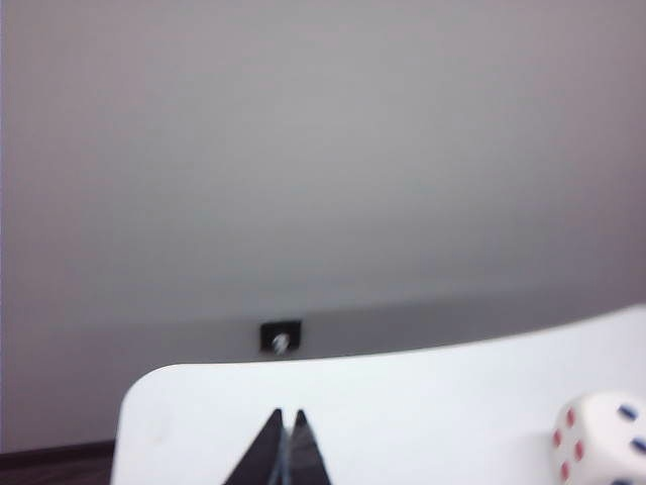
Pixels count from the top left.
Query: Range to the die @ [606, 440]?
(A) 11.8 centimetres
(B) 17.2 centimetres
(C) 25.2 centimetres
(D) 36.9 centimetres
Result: D
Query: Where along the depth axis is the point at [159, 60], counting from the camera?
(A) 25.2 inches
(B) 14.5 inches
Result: A
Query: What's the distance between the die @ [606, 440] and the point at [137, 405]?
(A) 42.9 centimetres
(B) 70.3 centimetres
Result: A
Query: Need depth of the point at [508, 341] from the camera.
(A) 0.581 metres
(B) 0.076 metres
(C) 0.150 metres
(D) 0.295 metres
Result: A
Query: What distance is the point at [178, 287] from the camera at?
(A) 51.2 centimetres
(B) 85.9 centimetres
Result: B
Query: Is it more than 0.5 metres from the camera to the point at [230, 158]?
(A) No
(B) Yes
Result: B
